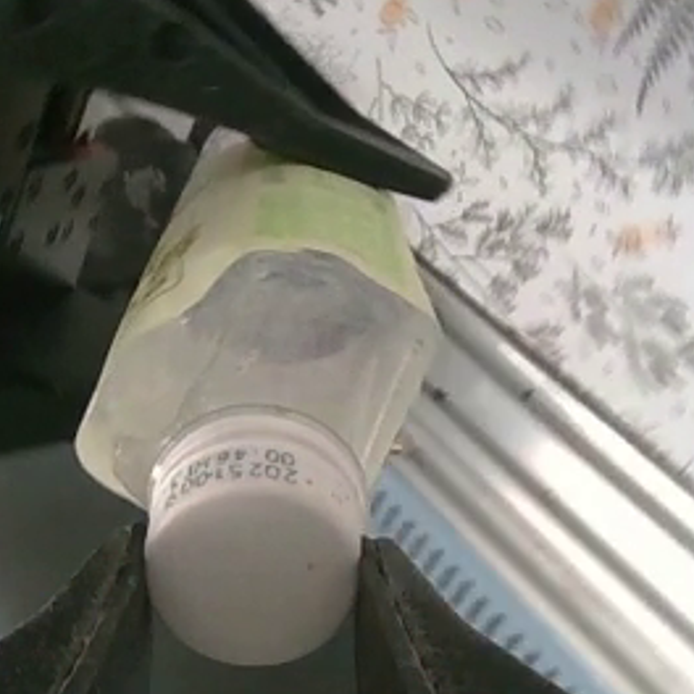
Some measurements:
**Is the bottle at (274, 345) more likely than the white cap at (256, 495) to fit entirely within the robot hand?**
no

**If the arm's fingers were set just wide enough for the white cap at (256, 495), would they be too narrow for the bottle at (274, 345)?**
yes

